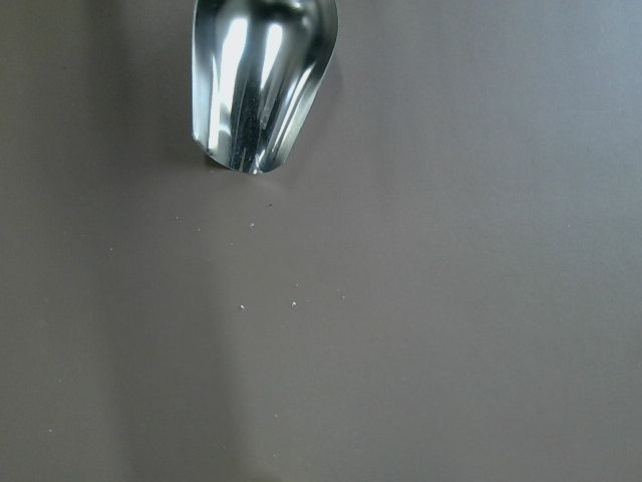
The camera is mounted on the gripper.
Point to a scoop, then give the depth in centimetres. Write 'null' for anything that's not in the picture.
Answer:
(259, 81), 33 centimeters
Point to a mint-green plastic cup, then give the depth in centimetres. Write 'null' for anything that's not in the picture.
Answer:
null
